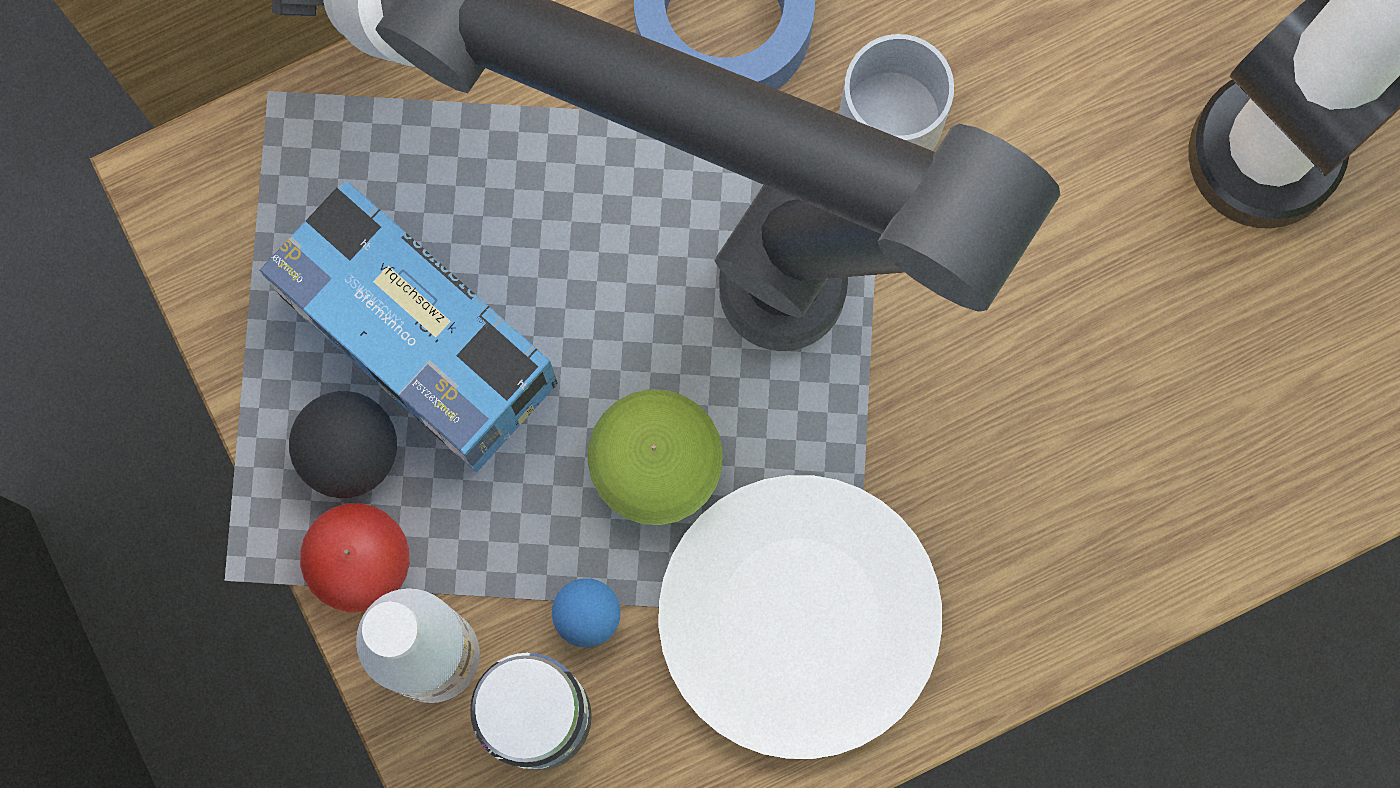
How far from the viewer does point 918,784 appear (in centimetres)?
261.9

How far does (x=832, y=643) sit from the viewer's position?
1691 mm

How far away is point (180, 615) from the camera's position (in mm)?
2645

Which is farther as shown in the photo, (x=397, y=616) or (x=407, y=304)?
(x=407, y=304)

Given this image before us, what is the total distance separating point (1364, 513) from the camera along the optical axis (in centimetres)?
170.9

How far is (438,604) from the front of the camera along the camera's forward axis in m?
1.555

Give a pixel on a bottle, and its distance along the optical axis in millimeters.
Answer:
(417, 646), 1493 millimeters

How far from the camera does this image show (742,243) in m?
1.561

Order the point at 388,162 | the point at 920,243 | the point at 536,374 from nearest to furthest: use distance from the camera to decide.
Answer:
the point at 920,243
the point at 536,374
the point at 388,162

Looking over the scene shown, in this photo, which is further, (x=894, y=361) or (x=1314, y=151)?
(x=894, y=361)

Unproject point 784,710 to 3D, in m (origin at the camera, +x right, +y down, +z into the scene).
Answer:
(0.052, 0.197, 1.680)

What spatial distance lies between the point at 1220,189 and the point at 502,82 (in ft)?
1.525

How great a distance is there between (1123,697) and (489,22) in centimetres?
140.3

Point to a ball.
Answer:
(342, 444)

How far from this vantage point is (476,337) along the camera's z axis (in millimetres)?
1635

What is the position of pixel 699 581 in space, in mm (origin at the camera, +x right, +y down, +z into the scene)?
(0, 117, 1689)

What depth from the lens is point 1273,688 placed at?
2.632m

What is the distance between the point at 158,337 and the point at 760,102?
4.805 feet

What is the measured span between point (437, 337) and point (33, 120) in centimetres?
122.7
